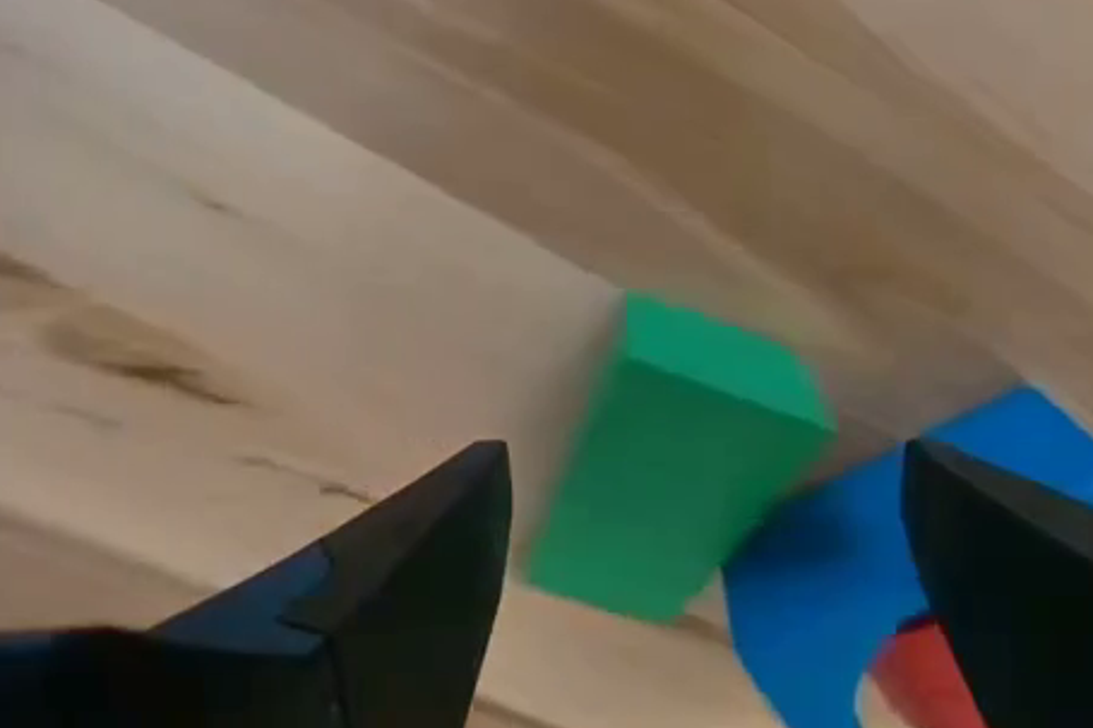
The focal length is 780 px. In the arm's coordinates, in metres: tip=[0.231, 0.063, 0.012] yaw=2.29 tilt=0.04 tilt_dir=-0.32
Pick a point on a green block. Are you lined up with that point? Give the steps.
Green block: pixel (709, 424)
Where the gripper would land: (714, 438)
Error right in the image ~ 0.000 m
Error up in the image ~ 0.003 m
Image right, in the arm's axes = (cos(yaw), sin(yaw)) = (cos(2.29), sin(2.29)) = (-0.659, 0.752)
Image up, in the arm's axes = (-sin(yaw), cos(yaw)) = (-0.752, -0.659)
Move = error right * image right + error up * image up = 0.000 * (-0.659, 0.752) + 0.003 * (-0.752, -0.659) = (-0.002, -0.002) m
New position = tip + move = (0.231, 0.063) + (-0.002, -0.002) = (0.229, 0.061) m
Distance to move = sqrt((-0.002)**2 + (-0.002)**2) = 0.003 m
Lined up (within 0.02 m)? 0.003 < 0.02, so yes
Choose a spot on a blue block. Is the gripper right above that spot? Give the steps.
Blue block: pixel (822, 580)
Where the gripper would land: (714, 438)
Error right in the image ~ 0.018 m
Error up in the image ~ -0.022 m
Image right, in the arm's axes = (cos(yaw), sin(yaw)) = (cos(2.29), sin(2.29)) = (-0.659, 0.752)
Image up, in the arm's axes = (-sin(yaw), cos(yaw)) = (-0.752, -0.659)
Move = error right * image right + error up * image up = 0.018 * (-0.659, 0.752) + (-0.022) * (-0.752, -0.659) = (0.005, 0.028) m
New position = tip + move = (0.231, 0.063) + (0.005, 0.028) = (0.236, 0.091) m
Distance to move = sqrt(0.005**2 + 0.028**2) = 0.028 m
Lined up (within 0.02 m)? 0.028 >= 0.02, so no
